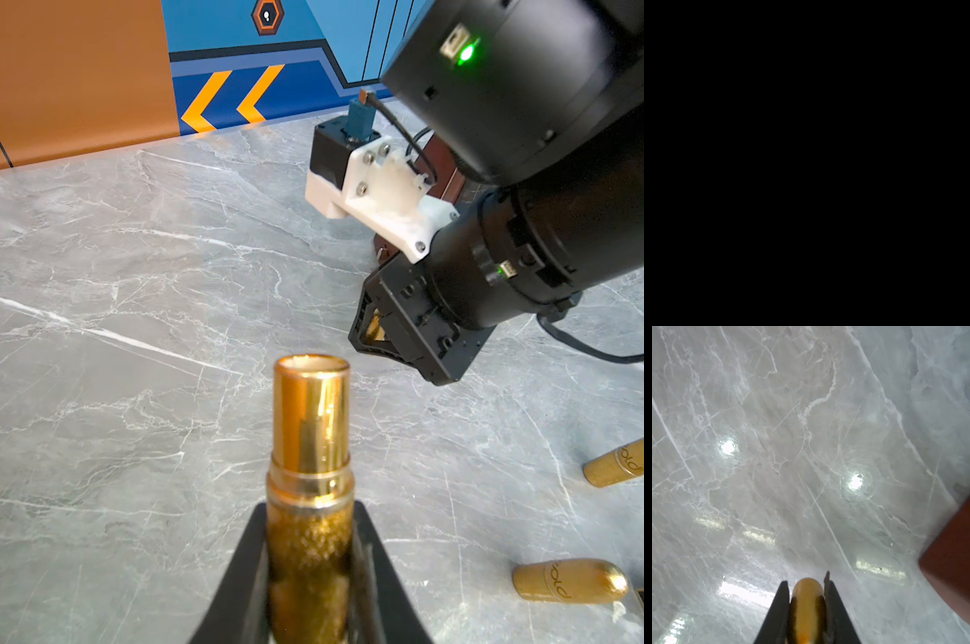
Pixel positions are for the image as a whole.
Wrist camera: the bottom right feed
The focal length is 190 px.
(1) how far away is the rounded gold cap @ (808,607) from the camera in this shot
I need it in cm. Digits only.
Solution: 7.8
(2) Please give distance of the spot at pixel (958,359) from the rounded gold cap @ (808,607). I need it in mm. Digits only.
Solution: 159
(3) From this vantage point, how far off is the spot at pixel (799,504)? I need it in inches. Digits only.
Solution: 4.9
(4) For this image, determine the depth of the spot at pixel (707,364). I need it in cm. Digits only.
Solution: 12.3
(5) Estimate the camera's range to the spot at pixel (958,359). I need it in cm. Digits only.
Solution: 11.9
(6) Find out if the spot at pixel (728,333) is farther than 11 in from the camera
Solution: No.
